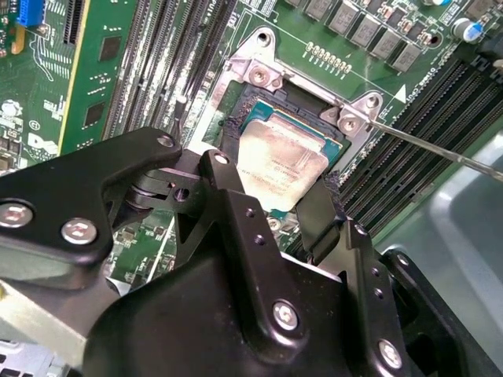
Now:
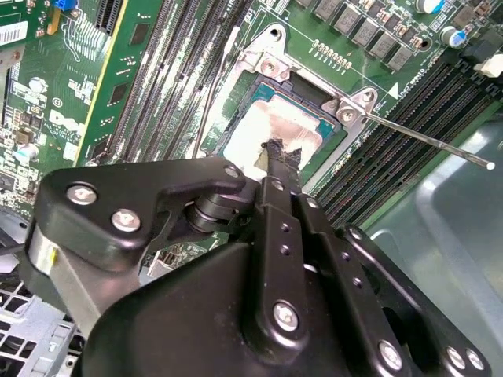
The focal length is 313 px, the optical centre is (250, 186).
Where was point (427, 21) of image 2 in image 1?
[436, 14]
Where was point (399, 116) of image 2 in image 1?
[409, 122]
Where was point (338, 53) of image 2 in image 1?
[335, 56]
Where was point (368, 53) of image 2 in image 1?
[370, 53]
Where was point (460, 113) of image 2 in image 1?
[478, 115]
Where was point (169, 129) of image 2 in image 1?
hidden
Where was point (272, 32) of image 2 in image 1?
[260, 37]
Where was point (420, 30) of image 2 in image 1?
[428, 24]
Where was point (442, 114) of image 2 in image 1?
[457, 117]
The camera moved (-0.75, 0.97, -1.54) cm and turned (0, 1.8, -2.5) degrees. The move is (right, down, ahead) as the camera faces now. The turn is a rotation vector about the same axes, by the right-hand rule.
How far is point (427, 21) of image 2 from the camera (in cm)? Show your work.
Same point in image 1: (436, 14)
Lens distortion: small
Without the rotation = (436, 14) rotated by (0, -1.8, 2.5) degrees = (430, 25)
Shift in y = 25 - 21 = 4 px, too small to triangulate
Depth ≈ 13.7 cm
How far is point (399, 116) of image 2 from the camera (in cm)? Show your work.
Same point in image 1: (409, 122)
Lens distortion: small
Without the rotation = (409, 122) rotated by (0, -1.8, 2.5) degrees = (399, 130)
Shift in y = 130 - 116 = 14 px
Pixels from centre = 130 - 186 = -56 px
Depth = (focal length · move down - pixels from centre · move ahead) / shift = (313 · 0.97 - (-56) · (-1.54)) / 14 = (303.61 - 86.24) / 14 = 217.37 / 14 = 15.5 cm
